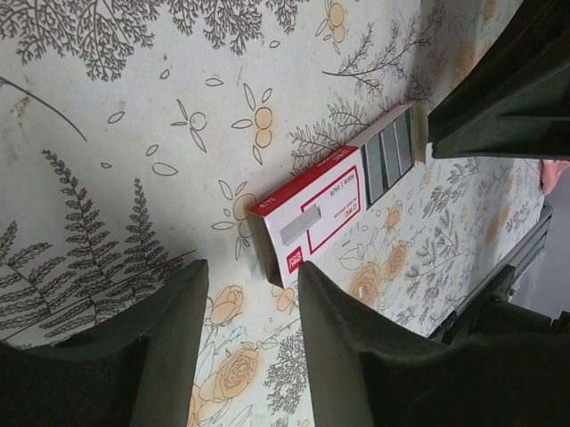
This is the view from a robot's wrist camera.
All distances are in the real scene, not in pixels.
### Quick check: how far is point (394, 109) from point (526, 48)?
7.3cm

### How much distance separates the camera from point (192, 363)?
11.3cm

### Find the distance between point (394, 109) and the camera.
22.3cm

